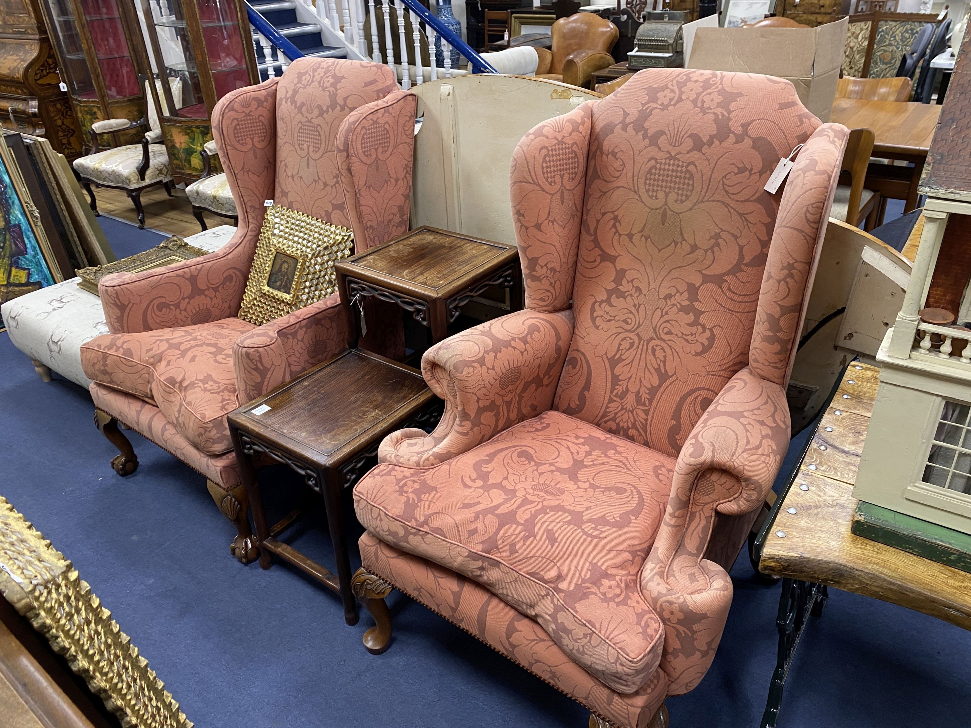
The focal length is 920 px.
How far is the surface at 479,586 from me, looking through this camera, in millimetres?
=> 1778
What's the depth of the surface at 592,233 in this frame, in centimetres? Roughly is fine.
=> 204
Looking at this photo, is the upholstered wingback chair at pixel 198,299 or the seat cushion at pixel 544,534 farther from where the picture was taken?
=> upholstered wingback chair
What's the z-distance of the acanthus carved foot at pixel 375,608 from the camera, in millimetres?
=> 2026
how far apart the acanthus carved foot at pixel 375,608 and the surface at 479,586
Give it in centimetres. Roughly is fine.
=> 35
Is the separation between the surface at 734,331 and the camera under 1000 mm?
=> nope
